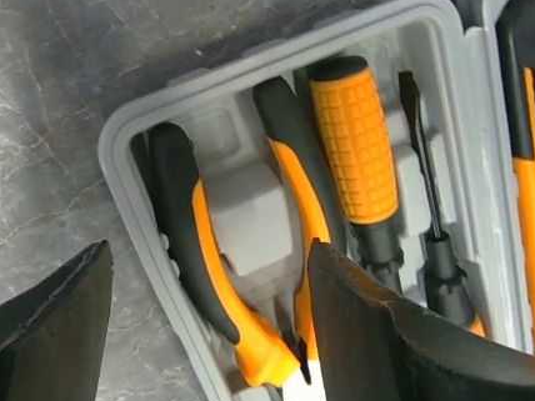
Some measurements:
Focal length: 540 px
### Suppose the tool kit case at column 424, row 34 gets flicked horizontally so it leaves the picture as soon as possible. Does it go right or left? Return JSON.
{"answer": "right"}

### Starting from the middle of the photo, should the arm slide right or left to touch the tool kit case at column 424, row 34? Return JSON.
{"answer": "right"}

